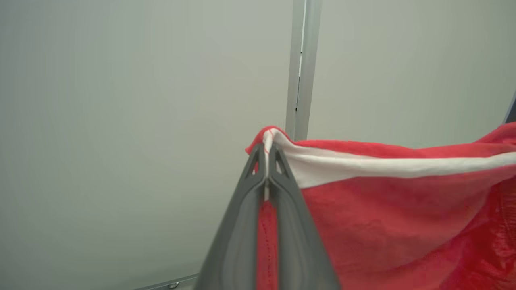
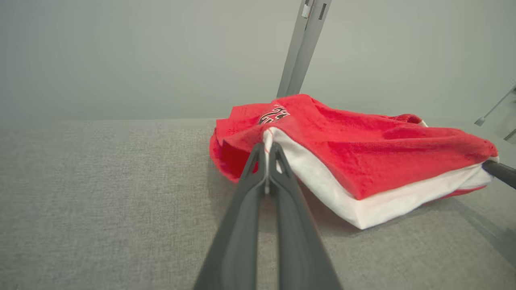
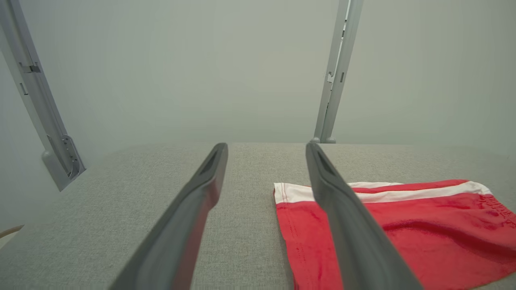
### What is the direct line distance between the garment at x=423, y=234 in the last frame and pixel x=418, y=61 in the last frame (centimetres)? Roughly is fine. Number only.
69

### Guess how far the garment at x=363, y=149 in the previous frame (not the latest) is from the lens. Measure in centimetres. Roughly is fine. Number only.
20

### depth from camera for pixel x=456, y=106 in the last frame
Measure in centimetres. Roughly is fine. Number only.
75

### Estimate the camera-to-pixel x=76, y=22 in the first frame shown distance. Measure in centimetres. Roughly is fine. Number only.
35

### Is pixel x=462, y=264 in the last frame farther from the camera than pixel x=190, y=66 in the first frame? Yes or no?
No.

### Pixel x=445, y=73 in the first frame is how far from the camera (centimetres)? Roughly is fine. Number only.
66

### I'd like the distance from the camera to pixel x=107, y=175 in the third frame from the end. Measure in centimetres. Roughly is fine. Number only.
47

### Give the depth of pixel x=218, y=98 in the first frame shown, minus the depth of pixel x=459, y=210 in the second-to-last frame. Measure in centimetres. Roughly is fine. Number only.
28

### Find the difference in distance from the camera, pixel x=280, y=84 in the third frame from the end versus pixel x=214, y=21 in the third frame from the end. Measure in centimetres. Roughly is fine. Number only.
10

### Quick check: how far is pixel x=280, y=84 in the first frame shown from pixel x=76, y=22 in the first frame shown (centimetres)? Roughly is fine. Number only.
45

